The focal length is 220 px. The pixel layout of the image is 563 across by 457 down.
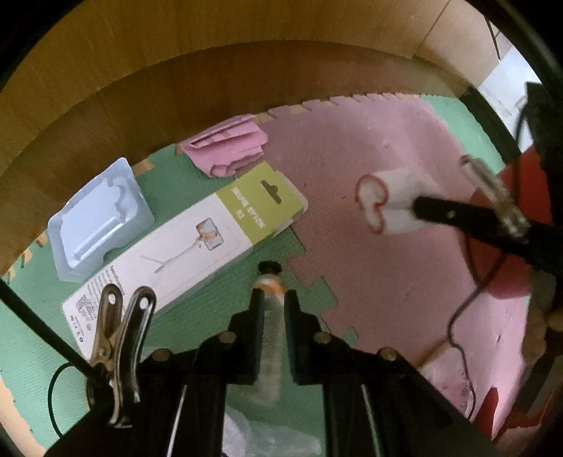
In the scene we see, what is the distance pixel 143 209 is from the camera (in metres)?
0.168

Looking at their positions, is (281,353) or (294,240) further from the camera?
(294,240)

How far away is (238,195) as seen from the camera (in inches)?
6.28

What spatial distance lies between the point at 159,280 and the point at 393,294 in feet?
0.725

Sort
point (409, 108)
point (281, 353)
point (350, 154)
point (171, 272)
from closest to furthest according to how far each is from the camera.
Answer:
point (171, 272) → point (281, 353) → point (350, 154) → point (409, 108)

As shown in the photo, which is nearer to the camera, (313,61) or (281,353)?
(281,353)

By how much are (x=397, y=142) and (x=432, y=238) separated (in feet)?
0.526

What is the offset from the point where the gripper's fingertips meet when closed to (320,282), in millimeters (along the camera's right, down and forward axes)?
(43, 5, 62)

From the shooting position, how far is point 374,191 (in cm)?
14.3

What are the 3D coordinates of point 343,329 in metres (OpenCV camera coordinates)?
(0.066, 0.085, 0.183)

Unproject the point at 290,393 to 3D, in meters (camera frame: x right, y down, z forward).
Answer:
(0.016, 0.139, 0.159)

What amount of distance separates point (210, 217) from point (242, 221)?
0.023m

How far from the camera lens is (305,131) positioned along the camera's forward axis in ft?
0.805

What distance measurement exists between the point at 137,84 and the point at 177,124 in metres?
0.076

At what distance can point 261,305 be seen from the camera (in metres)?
0.113

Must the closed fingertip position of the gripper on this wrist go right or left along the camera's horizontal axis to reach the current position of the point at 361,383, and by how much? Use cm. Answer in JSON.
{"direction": "right", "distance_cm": 3.1}

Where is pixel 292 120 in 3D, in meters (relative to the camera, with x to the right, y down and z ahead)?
(0.026, -0.154, 0.248)

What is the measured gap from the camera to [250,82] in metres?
0.186

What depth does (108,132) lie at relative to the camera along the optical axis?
13.8 centimetres

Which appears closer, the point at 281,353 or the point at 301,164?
the point at 281,353

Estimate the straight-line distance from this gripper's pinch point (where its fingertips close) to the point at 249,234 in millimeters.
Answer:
47

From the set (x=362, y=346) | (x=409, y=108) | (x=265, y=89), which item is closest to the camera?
(x=362, y=346)

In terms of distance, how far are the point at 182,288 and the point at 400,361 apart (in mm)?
132

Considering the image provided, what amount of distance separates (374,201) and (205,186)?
0.506 ft

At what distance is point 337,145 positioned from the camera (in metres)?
0.247

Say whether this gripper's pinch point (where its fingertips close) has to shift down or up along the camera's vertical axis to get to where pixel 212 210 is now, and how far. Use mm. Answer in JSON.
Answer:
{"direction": "up", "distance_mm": 56}

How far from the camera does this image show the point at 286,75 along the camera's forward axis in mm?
198
